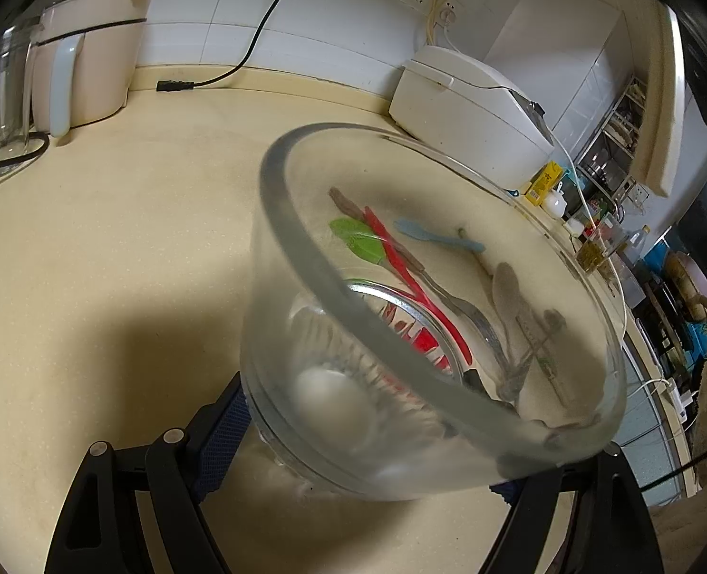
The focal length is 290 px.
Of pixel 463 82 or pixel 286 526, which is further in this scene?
pixel 463 82

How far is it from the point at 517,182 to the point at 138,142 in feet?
1.906

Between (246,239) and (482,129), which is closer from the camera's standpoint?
(246,239)

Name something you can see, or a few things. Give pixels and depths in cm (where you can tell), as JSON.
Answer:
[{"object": "clear glass bowl", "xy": [285, 205]}, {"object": "white rice cooker", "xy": [470, 114], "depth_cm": 38.9}, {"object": "loose black cord", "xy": [175, 86]}, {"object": "red utensil", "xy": [408, 282]}, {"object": "blue spoon", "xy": [436, 236]}]

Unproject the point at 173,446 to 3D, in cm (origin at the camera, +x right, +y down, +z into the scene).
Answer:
(-5.2, 4.5, 6.3)

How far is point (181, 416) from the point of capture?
9.9cm

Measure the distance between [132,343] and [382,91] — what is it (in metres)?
0.669

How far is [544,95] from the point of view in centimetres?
47.2

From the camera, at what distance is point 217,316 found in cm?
13.7

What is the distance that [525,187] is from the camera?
0.622 m

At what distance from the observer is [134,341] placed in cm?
10.9

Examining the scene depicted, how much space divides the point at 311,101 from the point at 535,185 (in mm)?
573

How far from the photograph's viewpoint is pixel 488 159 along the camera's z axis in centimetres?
41.6

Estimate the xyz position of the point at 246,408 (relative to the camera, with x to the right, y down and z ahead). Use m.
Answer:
(-0.040, 0.044, 0.096)

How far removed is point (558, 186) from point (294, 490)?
0.913 meters

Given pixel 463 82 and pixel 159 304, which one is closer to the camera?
pixel 159 304

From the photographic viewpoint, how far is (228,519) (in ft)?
0.257

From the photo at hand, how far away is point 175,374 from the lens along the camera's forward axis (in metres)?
0.109
